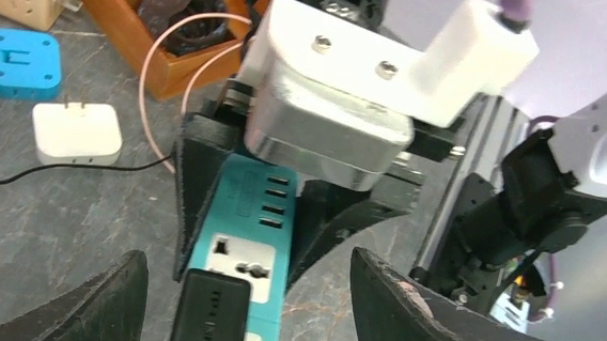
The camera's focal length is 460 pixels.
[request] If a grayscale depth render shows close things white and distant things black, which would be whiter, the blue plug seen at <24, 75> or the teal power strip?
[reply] The teal power strip
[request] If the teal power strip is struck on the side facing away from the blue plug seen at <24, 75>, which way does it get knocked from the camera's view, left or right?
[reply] Left
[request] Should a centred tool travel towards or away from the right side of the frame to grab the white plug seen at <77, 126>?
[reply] Away from
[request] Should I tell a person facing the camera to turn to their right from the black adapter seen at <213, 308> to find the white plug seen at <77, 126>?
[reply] Yes
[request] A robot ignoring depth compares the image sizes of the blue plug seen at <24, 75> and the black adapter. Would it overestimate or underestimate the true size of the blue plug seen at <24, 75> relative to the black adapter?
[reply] Underestimate
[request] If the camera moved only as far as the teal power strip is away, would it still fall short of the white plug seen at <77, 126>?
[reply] Yes
